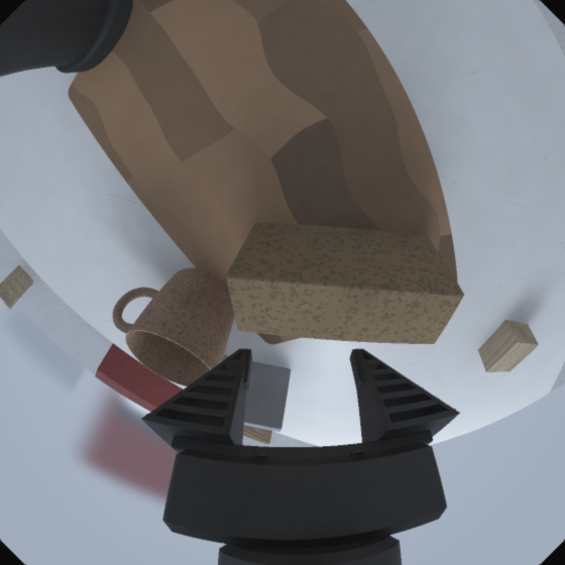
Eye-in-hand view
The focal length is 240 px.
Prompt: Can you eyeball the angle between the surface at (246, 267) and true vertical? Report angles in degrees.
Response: 0 deg

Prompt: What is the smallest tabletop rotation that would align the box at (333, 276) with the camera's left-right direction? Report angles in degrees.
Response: 1 deg

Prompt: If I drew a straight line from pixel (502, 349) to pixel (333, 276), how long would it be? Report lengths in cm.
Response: 25.5 cm

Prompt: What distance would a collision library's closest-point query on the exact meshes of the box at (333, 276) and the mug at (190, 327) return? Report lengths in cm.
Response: 3.4 cm

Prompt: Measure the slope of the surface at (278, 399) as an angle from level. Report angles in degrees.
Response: 90 deg

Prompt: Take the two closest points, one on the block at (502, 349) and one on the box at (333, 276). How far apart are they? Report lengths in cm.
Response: 16.0 cm

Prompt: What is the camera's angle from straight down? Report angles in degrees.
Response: 40 deg

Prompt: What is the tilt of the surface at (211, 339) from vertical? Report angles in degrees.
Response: 2 deg

